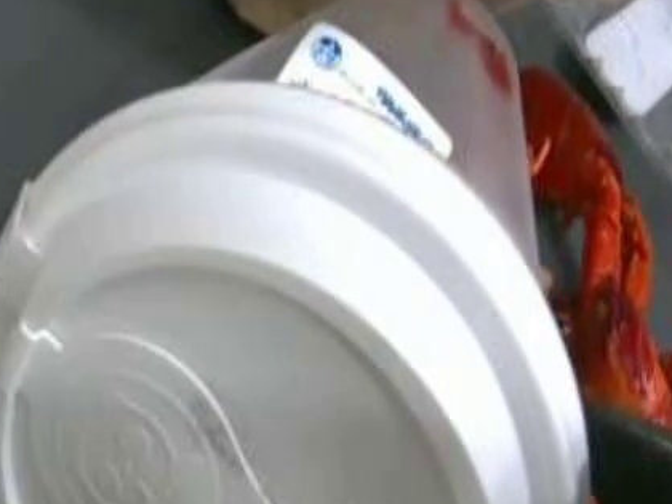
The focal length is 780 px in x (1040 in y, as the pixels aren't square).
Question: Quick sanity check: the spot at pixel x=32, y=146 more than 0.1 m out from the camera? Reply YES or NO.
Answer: YES

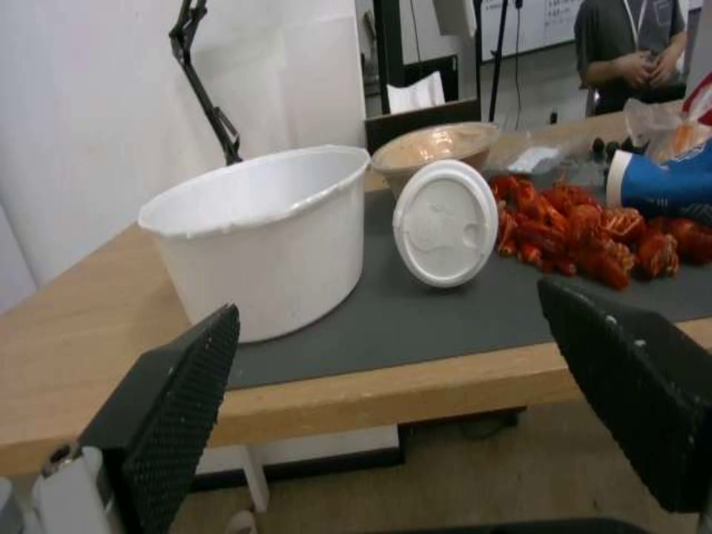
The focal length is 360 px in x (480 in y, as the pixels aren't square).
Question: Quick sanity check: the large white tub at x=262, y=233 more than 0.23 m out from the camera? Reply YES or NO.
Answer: YES

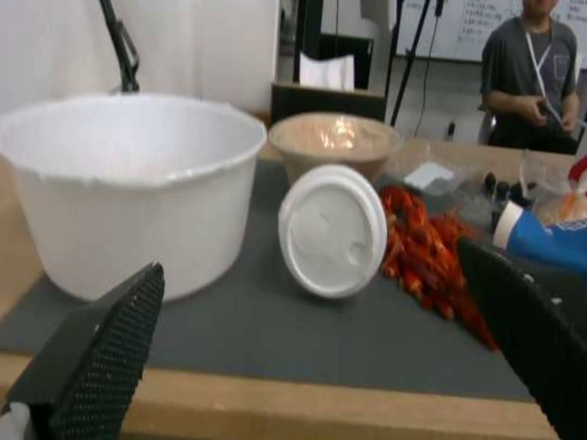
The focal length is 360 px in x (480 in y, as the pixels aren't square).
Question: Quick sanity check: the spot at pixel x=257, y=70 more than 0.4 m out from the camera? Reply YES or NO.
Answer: YES

